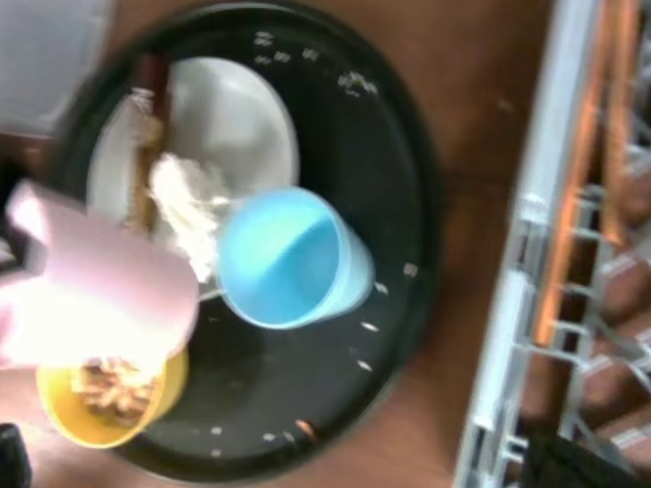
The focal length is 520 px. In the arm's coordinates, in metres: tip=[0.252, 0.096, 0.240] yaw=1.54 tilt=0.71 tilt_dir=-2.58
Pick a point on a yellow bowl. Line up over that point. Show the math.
Yellow bowl: at (90, 431)
Going straight down, the gripper lands at: (452, 372)
Error right in the image ≈ -0.253 m
Error up in the image ≈ -0.048 m
Image right, in the arm's axes = (cos(yaw), sin(yaw)) = (cos(1.54), sin(1.54)) = (0.031, 1.000)
Image up, in the arm's axes = (-sin(yaw), cos(yaw)) = (-1.000, 0.031)
Move = error right × image right + error up × image up = -0.253 × (0.031, 1.000) + (-0.048) × (-1.000, 0.031) = (0.040, -0.254) m
New position = tip + move = (0.252, 0.096) + (0.040, -0.254) = (0.292, -0.158) m
Distance to move = √(0.040² + (-0.254)²) = 0.257 m
Already lined up (within 0.02 m)? 0.257 ≥ 0.02, so no
